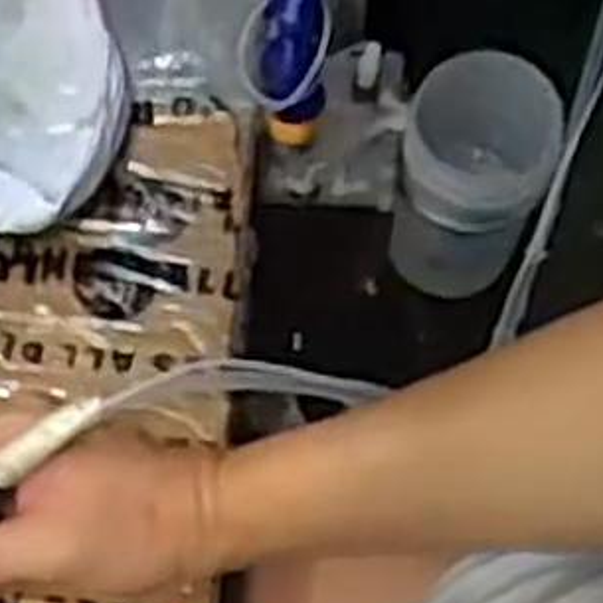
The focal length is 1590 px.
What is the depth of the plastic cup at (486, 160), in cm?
80.1
